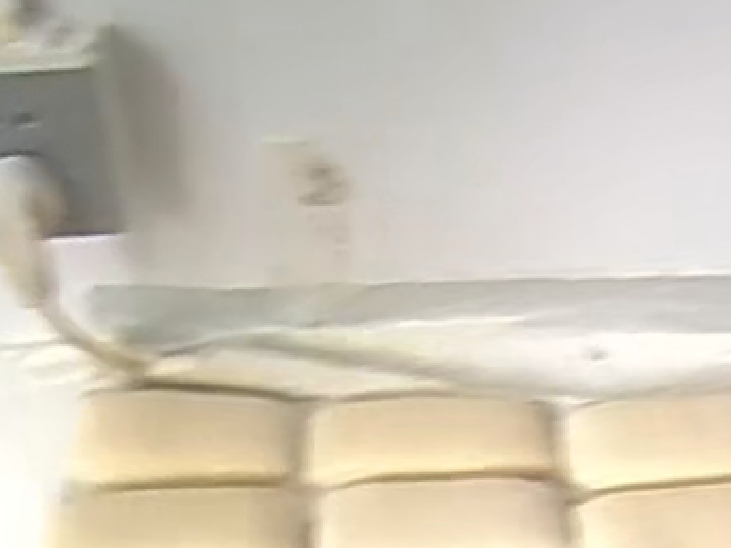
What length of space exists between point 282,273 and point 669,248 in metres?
0.20

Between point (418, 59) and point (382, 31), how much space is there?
23mm

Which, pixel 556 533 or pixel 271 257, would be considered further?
pixel 271 257

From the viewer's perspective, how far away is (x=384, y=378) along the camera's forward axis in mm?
691

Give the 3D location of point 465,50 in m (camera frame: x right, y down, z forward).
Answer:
(0.049, -0.109, 0.652)

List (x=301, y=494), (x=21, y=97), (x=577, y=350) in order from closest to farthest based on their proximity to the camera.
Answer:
1. (x=21, y=97)
2. (x=301, y=494)
3. (x=577, y=350)

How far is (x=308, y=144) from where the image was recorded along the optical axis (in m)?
0.65

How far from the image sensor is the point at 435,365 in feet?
2.29

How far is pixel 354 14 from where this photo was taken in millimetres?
637

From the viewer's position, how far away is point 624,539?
1.986ft

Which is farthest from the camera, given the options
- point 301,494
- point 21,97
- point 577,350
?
point 577,350

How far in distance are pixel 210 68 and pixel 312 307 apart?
13.8cm

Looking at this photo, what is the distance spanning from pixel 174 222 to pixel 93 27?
0.12 meters

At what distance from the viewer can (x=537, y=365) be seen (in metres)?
0.70

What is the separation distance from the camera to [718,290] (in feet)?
2.30

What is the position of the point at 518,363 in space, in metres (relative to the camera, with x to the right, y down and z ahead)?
(0.080, 0.047, 0.699)

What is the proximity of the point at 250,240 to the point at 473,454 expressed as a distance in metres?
0.15

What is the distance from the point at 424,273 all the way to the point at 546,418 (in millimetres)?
95

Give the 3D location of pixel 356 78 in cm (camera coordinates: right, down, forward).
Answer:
(-0.5, -9.5, 64.7)

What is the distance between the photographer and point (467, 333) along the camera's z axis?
0.70 metres

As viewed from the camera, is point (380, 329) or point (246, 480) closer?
point (246, 480)

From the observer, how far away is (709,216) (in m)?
0.67

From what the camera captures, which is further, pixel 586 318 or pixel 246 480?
pixel 586 318
